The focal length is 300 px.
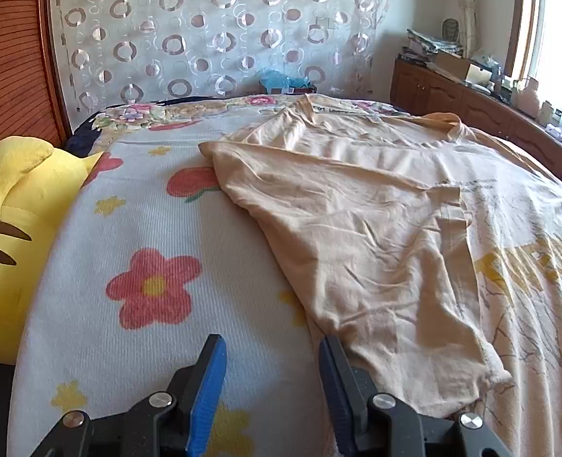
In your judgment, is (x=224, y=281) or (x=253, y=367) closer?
(x=253, y=367)

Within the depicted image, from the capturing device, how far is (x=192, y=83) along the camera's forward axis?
68.85 inches

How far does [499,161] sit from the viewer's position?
323 millimetres

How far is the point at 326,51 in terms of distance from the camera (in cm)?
179.9

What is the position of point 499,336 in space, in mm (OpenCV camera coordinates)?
(122, 54, 126)

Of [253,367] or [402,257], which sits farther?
[402,257]

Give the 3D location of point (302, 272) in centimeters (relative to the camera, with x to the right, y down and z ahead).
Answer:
(1.1, 2.1, 14.3)

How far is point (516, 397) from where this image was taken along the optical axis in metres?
0.10

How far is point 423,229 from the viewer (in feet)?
0.61

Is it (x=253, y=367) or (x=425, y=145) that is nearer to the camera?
(x=253, y=367)

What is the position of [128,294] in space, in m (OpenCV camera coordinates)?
(-0.080, 0.032, 0.140)

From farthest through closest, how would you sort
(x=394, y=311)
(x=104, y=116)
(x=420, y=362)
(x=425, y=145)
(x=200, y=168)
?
(x=104, y=116) → (x=425, y=145) → (x=200, y=168) → (x=394, y=311) → (x=420, y=362)

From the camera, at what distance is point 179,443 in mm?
57

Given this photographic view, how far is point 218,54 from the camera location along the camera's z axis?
65.87 inches

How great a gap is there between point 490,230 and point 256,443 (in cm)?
22.3

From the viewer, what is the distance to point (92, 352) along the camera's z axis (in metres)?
0.11

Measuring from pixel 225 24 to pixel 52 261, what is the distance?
1939 millimetres

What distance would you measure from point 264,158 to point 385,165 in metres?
0.11

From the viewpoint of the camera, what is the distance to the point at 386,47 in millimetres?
1829

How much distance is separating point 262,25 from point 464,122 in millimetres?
1356

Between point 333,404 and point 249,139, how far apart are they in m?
0.24

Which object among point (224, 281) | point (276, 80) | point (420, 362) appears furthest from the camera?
point (276, 80)

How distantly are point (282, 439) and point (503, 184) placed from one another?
1.102 ft
